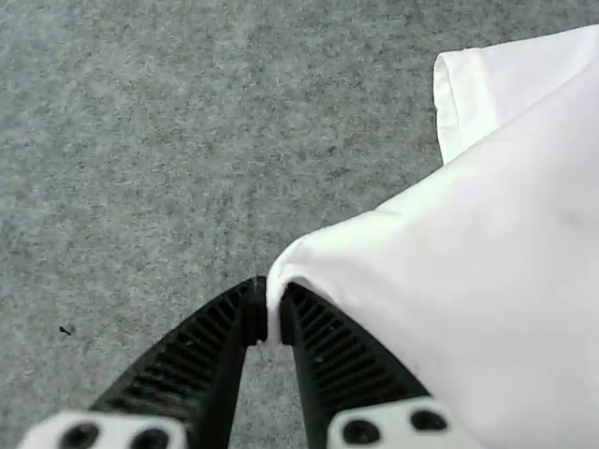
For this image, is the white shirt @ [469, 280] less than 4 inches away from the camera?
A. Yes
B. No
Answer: B.
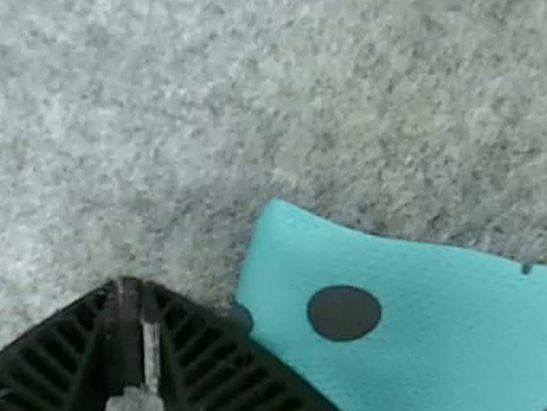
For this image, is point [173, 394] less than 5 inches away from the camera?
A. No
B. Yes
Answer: B.
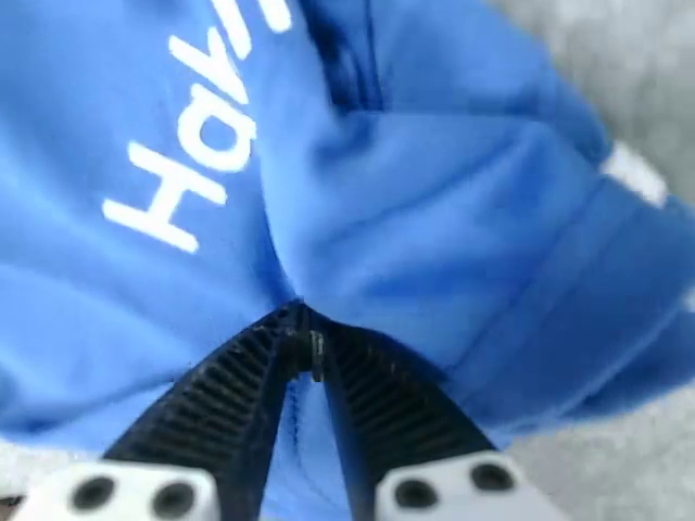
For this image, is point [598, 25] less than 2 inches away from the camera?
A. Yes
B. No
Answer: B.
